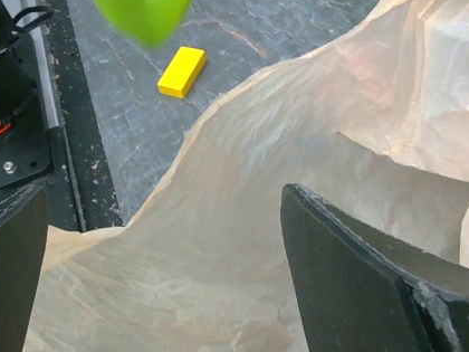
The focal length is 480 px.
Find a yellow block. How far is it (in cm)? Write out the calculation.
Pixel: (182, 72)
Endpoints: (167, 96), (197, 48)
Size in the image = √((197 − 167)² + (96 − 48)²) = 57 px
Real size ≈ 5.4 cm
Distance = focal length × real size / size in the image = 480 × 5.4 / 57 = 45.5 cm
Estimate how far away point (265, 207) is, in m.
0.33
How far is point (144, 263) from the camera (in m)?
0.29
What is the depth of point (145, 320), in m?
0.28
